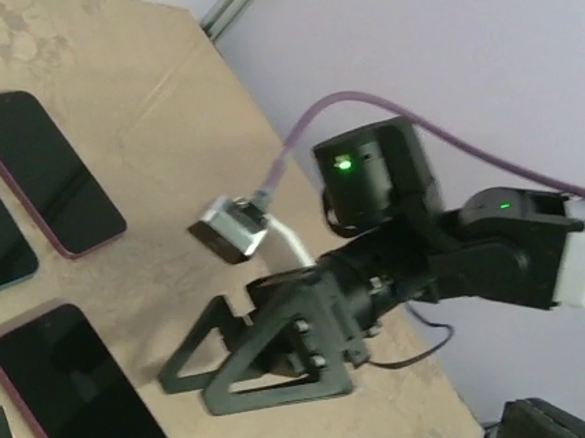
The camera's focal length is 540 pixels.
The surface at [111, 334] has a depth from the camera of 37 cm.
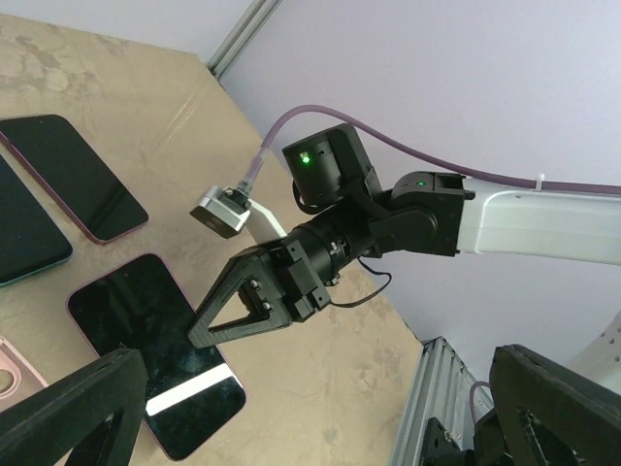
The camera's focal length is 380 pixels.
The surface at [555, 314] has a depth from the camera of 68 cm.
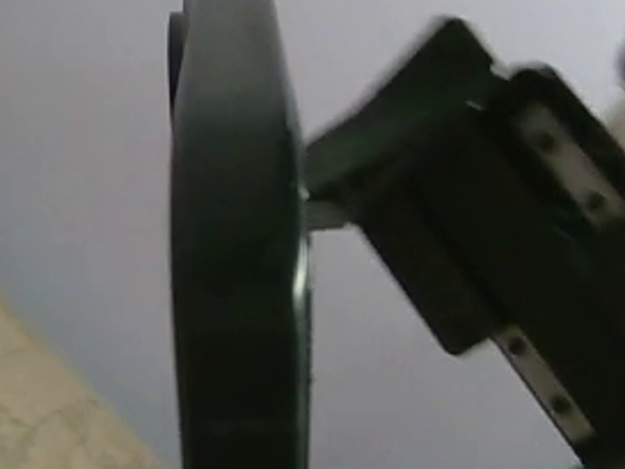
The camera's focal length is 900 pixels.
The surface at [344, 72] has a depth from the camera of 74 cm.
